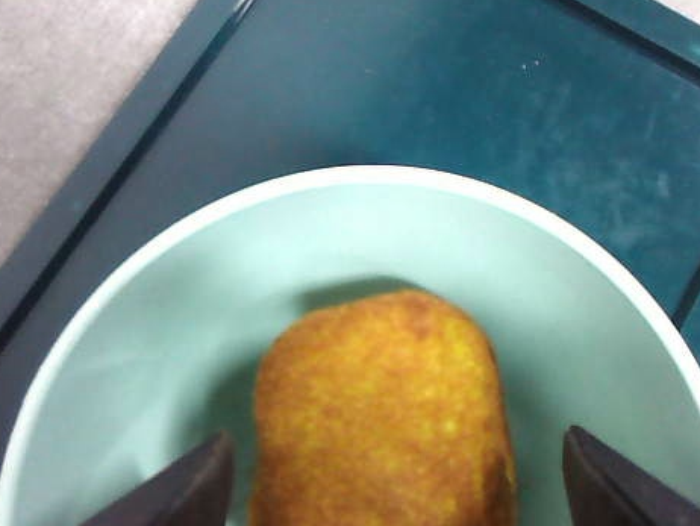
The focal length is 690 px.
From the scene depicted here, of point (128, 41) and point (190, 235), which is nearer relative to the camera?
point (190, 235)

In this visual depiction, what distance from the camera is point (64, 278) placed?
18.3cm

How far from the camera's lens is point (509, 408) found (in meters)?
0.161

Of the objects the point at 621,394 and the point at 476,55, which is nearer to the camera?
the point at 621,394

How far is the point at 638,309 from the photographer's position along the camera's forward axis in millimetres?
115

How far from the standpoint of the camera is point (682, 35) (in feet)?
0.615

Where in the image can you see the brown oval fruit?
[382, 473]

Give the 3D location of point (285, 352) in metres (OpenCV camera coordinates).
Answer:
(-0.013, 0.018, 0.142)

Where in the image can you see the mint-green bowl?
[587, 331]

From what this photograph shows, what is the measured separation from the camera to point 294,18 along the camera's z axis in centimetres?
19.9

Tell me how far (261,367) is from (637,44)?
0.137 meters

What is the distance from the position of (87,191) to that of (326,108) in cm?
6.7

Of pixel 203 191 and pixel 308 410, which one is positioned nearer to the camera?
pixel 308 410

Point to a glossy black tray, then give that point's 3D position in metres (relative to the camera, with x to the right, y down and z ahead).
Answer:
(511, 72), at (0.045, -0.053, 0.192)

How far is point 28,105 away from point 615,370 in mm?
168

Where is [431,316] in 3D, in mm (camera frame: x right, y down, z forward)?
(17, 11, 139)

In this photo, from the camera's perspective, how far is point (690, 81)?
0.617 ft

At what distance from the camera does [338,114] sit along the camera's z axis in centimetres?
19.1

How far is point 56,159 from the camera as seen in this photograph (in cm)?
19.4

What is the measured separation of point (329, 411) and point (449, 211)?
0.044 meters
